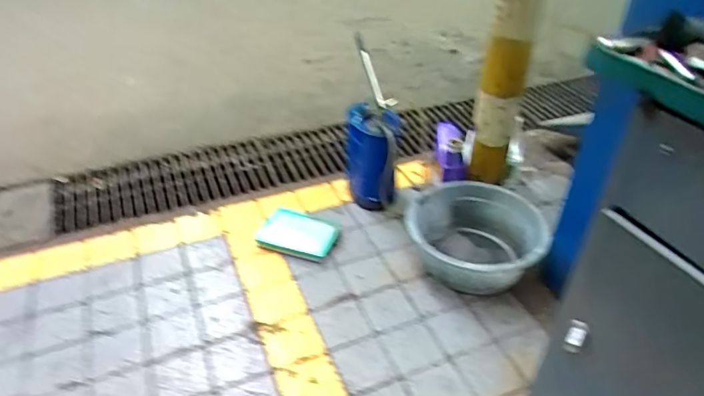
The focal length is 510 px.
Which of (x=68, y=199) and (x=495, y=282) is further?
(x=68, y=199)

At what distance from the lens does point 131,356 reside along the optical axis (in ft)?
4.726

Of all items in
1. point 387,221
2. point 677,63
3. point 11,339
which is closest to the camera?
point 677,63

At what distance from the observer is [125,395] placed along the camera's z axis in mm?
1345

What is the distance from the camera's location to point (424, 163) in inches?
86.11

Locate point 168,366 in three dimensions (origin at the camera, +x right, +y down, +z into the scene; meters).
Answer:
(-0.501, 0.460, 1.404)

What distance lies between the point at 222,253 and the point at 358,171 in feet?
2.041

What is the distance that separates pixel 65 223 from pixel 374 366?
1.371 metres

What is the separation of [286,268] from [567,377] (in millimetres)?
989

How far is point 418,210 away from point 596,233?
972mm

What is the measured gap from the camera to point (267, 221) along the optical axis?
1.929 meters

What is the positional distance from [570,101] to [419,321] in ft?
4.750

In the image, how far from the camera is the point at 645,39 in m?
0.800

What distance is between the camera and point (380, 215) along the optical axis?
75.75 inches

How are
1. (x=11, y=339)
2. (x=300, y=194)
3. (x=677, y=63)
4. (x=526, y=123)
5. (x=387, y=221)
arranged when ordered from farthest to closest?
1. (x=526, y=123)
2. (x=300, y=194)
3. (x=387, y=221)
4. (x=11, y=339)
5. (x=677, y=63)

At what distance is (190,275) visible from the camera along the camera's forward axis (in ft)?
5.523

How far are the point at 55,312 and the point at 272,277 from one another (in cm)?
65.6

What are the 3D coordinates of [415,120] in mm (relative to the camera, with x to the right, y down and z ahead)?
(306, -374, 2475)

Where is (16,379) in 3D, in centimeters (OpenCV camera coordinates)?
(-89.9, 48.5, 137.8)

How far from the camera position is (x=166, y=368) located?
1402mm

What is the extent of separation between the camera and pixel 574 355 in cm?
97.6

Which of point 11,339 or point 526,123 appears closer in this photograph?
point 11,339

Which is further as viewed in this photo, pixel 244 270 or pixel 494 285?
pixel 244 270
